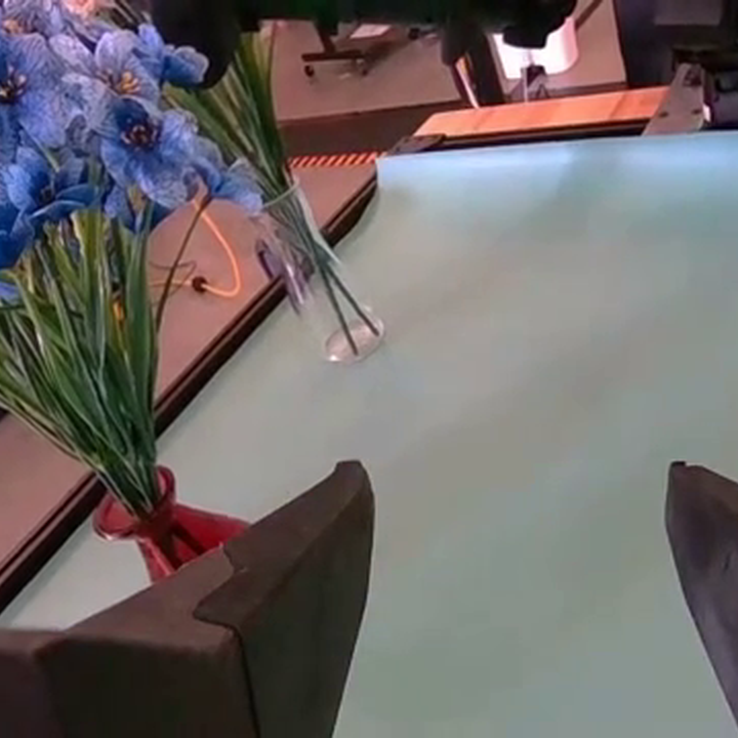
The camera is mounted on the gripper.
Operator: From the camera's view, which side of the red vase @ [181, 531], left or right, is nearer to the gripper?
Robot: Right.
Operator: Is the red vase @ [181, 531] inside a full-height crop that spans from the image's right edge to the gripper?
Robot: No.
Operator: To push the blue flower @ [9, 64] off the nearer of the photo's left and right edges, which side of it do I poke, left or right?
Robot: Right.
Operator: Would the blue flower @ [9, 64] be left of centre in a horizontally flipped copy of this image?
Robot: No.
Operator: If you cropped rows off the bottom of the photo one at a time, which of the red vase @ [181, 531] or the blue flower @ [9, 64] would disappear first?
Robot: The red vase.
